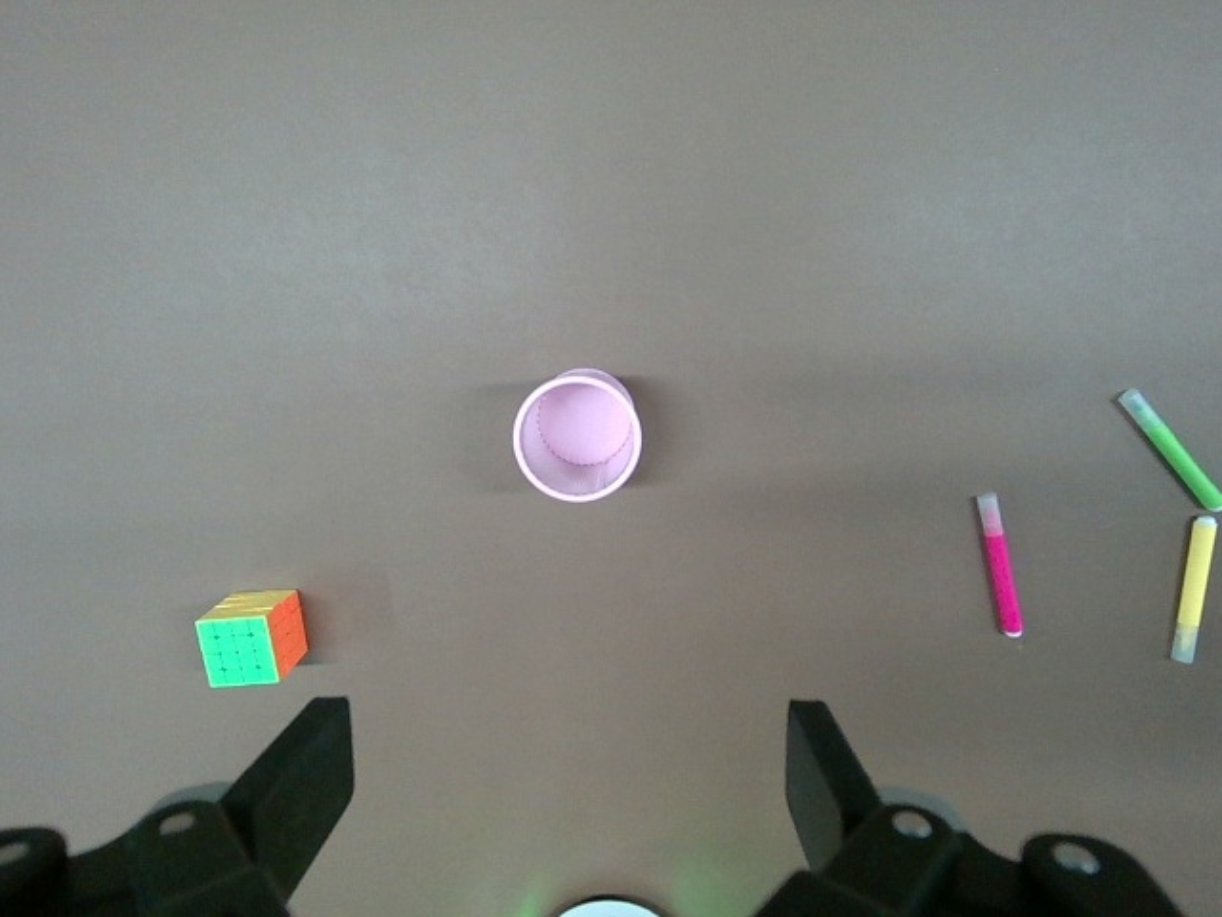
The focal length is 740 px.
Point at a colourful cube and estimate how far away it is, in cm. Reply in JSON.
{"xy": [252, 639], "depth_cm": 60.2}
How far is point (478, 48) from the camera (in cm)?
56.1
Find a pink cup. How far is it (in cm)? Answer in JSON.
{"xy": [579, 425], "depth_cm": 60.7}
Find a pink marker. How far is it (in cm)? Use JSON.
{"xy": [990, 514], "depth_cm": 62.3}
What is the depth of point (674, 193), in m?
0.579
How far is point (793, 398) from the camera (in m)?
0.611
